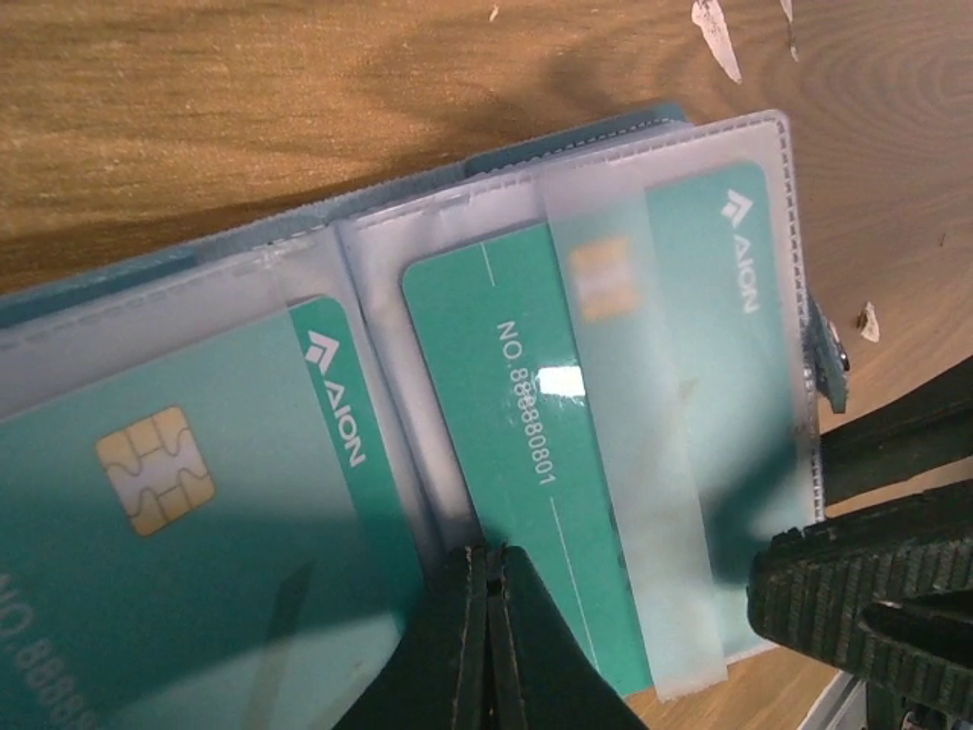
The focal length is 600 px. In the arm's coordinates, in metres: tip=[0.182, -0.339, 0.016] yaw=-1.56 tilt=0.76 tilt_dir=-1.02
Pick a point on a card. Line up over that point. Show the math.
Card: pixel (210, 563)
Going straight down, the gripper lands at: (462, 571)
Gap right in the picture ≈ -0.042 m
Gap up in the picture ≈ 0.014 m
Picture right, in the arm's axes = (cos(yaw), sin(yaw)) = (cos(-1.56), sin(-1.56)) = (0.011, -1.000)
Picture up, in the arm's axes = (-sin(yaw), cos(yaw)) = (1.000, 0.011)
Move = gap right × picture right + gap up × picture up = -0.042 × (0.011, -1.000) + 0.014 × (1.000, 0.011) = (0.014, 0.042) m
Goal = tip + move = (0.182, -0.339) + (0.014, 0.042) = (0.196, -0.297) m
Distance to move = √(0.014² + 0.042²) = 0.044 m
Lined up already (within 0.02 m)? 0.044 ≥ 0.02, so no
